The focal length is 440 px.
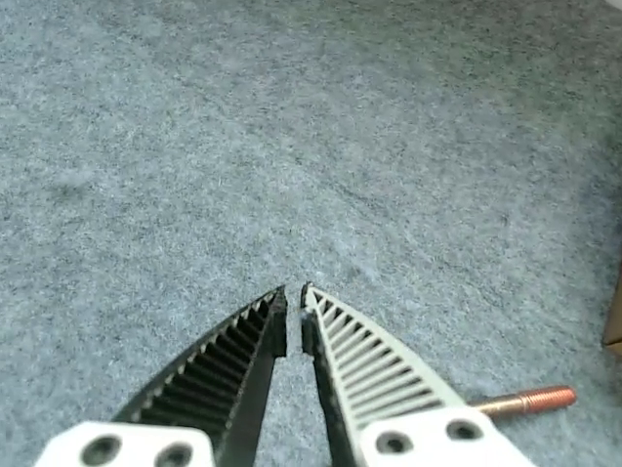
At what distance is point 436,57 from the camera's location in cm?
32.0

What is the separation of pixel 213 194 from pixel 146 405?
18.1cm

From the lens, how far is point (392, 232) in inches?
9.91

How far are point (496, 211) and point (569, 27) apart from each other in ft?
0.638

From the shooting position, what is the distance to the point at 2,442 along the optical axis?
190 mm

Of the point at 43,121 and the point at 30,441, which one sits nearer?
the point at 30,441

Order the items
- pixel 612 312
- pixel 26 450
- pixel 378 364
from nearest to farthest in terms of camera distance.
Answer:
pixel 378 364
pixel 26 450
pixel 612 312

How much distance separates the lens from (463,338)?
0.742ft

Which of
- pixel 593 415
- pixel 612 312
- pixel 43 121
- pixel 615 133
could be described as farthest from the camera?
pixel 615 133

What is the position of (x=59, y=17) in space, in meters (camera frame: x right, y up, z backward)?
(-0.179, 0.154, -0.312)

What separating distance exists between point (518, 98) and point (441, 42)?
0.070m

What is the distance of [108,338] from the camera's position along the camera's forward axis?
214mm

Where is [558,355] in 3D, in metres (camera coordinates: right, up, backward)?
(0.126, -0.062, -0.226)

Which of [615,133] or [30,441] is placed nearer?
[30,441]

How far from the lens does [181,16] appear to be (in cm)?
32.1

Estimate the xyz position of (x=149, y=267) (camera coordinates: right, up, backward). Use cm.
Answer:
(-8.5, -1.8, -23.2)

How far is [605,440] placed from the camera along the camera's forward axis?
208 mm

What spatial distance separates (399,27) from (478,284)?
0.205 m

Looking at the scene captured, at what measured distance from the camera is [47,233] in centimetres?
23.6

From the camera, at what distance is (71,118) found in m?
0.273

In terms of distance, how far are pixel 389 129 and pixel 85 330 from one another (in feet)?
0.688

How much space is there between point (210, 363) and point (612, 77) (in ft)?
1.192

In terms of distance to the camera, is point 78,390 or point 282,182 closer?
point 78,390
